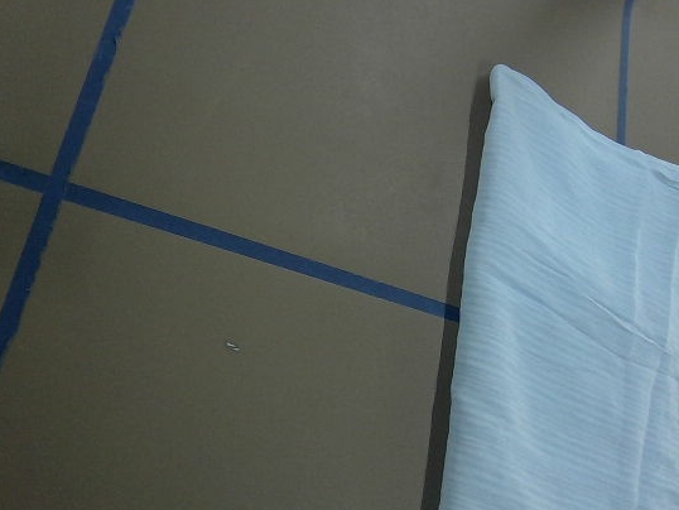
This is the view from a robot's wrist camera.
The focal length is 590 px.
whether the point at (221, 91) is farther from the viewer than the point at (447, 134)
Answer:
no
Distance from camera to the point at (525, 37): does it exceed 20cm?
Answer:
yes
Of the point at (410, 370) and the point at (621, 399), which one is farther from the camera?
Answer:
the point at (621, 399)
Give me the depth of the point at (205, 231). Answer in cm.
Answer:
32.6cm
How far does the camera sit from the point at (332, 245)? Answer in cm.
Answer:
36.1cm
